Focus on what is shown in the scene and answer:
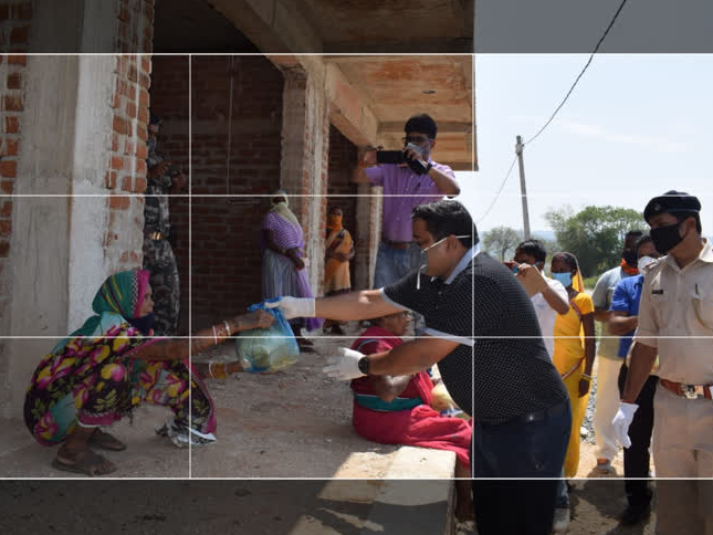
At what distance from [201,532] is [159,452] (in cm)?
84

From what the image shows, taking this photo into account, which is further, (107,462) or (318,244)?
(318,244)

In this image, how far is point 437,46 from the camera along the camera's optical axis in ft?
25.2

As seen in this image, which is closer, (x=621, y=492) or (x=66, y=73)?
(x=66, y=73)

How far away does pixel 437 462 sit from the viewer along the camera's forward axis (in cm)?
321

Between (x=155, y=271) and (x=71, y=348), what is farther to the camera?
(x=155, y=271)

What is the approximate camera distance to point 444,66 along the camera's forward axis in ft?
27.6

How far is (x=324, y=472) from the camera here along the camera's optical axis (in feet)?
9.98

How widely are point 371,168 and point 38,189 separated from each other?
86.5 inches

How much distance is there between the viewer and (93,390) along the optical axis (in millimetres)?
2764

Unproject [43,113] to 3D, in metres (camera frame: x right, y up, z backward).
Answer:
(-1.56, 0.77, -3.17)

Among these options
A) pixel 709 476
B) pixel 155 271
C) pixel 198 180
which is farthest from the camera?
pixel 198 180

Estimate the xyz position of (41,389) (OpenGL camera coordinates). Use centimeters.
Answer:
(-137, -53, -276)

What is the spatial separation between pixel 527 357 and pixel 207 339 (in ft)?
4.27

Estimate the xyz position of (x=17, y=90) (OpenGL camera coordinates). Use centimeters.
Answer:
(-171, 90, -321)

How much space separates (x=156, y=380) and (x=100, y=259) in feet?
2.58

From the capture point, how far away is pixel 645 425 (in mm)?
3686

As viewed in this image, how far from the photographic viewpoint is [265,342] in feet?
9.75

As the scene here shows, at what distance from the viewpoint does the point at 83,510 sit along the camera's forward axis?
241 centimetres

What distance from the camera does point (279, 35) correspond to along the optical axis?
19.7ft

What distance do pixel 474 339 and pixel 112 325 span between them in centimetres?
160

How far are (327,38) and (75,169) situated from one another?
16.4 ft

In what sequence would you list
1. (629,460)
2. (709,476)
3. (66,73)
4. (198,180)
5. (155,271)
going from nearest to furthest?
(709,476) < (66,73) < (629,460) < (155,271) < (198,180)
